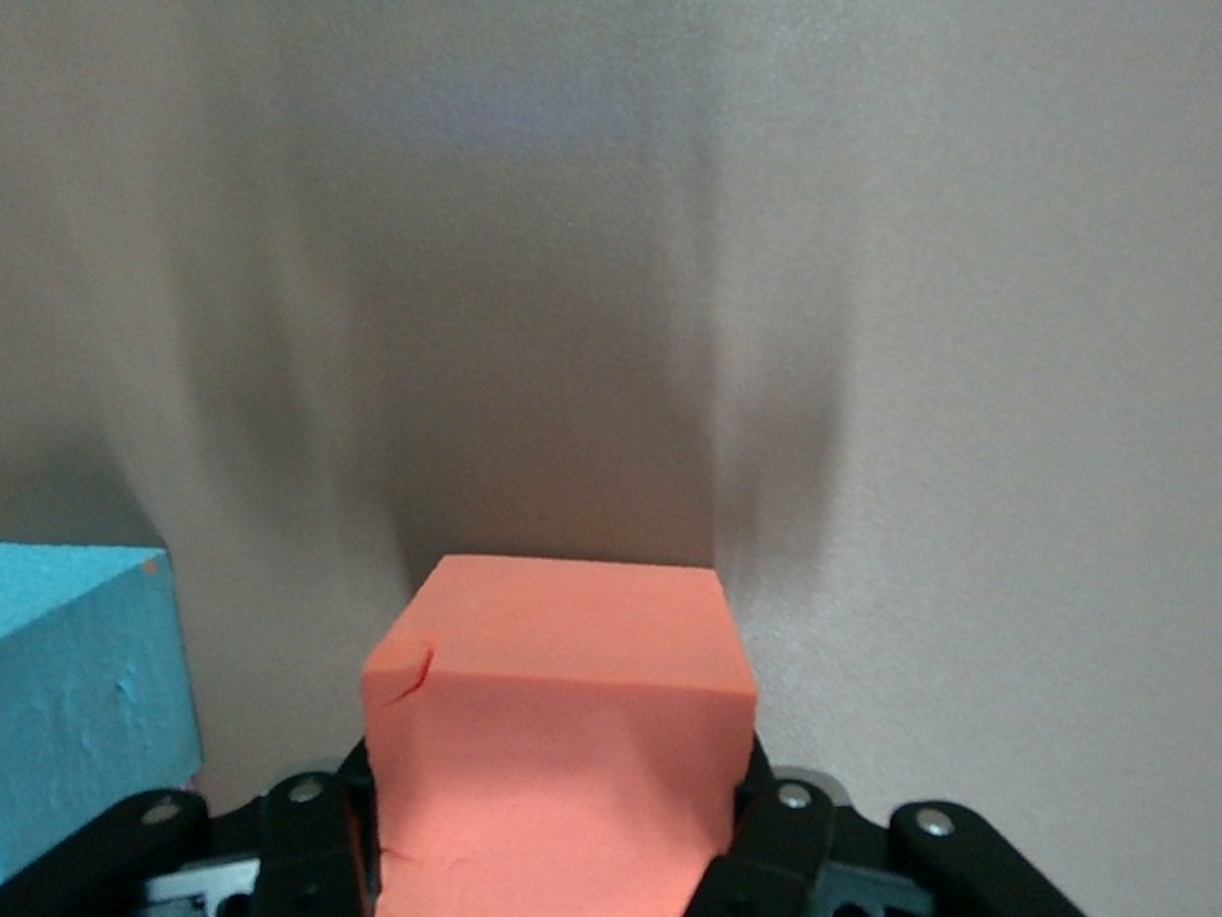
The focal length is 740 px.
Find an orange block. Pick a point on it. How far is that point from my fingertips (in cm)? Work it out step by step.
Where the fingertips would meet: pixel (570, 746), depth: about 16.4 cm
Orange block: pixel (562, 705), depth: about 11.4 cm
Ahead = object depth - fingertip depth = 11.4 - 16.4 = -5.0 cm
Right of the fingertips: about 0.2 cm
Down from the fingertips: about -2.5 cm
Straight-line distance = sqrt(ahead^2 + right^2 + down^2) = sqrt((-5.0)^2 + 0.2^2 + (-2.5)^2) = 5.6 cm
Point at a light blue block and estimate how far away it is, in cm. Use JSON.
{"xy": [100, 730], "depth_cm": 15.9}
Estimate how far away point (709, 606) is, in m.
0.148
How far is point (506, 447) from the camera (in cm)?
16.8
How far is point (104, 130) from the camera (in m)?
0.156
